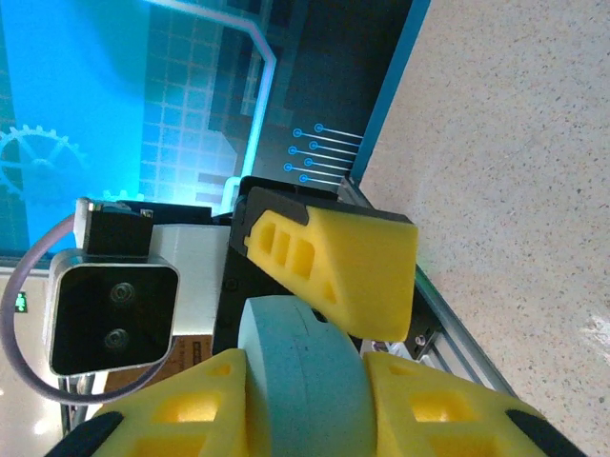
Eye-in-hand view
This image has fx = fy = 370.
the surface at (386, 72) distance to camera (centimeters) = 70.3
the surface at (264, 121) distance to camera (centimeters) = 70.4
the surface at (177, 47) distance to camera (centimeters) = 60.4
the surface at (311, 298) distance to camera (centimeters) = 9.9
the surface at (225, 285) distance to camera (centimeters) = 16.3
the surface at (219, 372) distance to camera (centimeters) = 7.9
